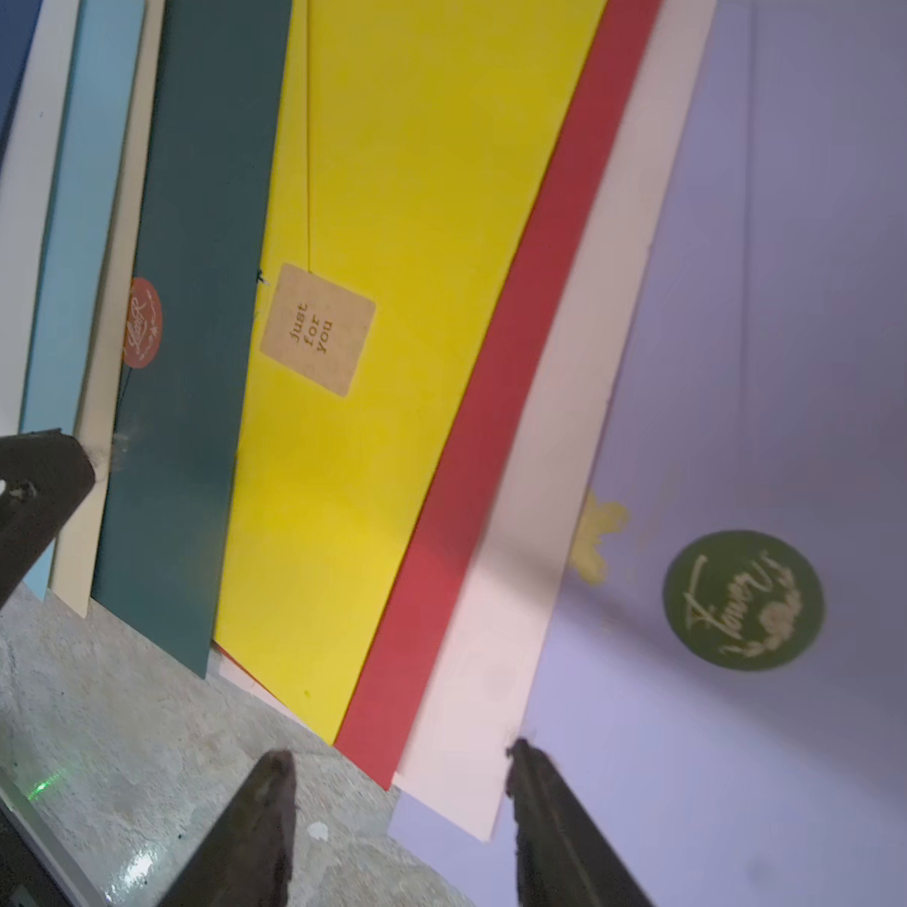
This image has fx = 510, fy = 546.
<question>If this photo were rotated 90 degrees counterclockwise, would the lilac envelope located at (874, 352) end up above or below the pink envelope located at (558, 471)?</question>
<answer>above</answer>
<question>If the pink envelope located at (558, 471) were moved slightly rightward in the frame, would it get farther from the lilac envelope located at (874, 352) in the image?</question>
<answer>no</answer>
